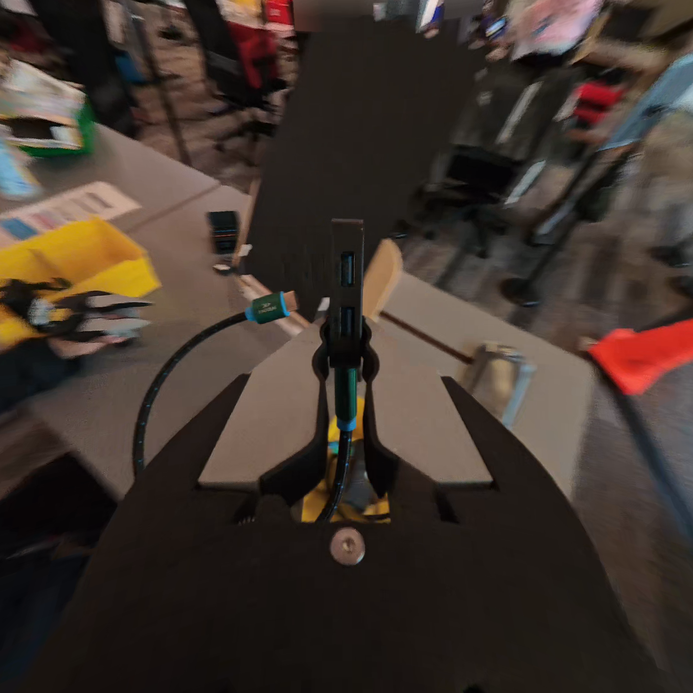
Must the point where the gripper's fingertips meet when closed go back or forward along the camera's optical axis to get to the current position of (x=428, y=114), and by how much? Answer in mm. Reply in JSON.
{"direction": "forward", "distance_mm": 244}

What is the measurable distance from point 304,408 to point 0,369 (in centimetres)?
70.9

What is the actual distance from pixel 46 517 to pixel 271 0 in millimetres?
3625

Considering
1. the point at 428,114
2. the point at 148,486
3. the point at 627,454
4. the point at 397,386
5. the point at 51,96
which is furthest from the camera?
the point at 627,454

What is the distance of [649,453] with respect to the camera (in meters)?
1.366

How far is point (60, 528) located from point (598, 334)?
8.004 feet

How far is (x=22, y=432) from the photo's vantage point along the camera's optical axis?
3.976ft

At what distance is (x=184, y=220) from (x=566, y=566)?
1.066 m

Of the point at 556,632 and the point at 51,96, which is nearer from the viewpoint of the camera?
the point at 556,632

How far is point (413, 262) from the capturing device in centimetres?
202.3

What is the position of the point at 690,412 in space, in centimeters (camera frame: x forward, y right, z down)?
(150.3, 177.7, 34.2)

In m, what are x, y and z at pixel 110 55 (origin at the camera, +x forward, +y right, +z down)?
(1.736, -1.411, -1.738)

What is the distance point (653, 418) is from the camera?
4.814 ft

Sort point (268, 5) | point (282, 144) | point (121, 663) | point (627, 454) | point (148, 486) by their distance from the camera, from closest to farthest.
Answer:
1. point (121, 663)
2. point (148, 486)
3. point (282, 144)
4. point (627, 454)
5. point (268, 5)

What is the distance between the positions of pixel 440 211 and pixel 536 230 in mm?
728

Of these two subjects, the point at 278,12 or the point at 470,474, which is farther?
the point at 278,12

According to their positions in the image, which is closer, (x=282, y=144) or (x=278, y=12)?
(x=282, y=144)

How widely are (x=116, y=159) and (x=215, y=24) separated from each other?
5.465 feet

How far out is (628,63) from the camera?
256.9 cm

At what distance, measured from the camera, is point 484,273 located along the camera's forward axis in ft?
6.588

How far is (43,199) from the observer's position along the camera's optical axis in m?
0.886

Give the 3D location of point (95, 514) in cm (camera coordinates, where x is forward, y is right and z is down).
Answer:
(57.9, -50.0, 33.4)

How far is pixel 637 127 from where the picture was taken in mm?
1189

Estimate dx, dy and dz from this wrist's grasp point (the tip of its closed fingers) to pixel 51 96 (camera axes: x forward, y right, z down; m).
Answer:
(0.886, -1.053, -0.881)

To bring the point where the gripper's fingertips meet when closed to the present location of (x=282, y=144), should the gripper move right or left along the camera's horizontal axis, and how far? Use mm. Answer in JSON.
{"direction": "left", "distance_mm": 113}

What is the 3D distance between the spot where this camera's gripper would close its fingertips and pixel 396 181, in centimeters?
36.5

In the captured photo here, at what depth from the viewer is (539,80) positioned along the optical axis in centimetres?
127.0
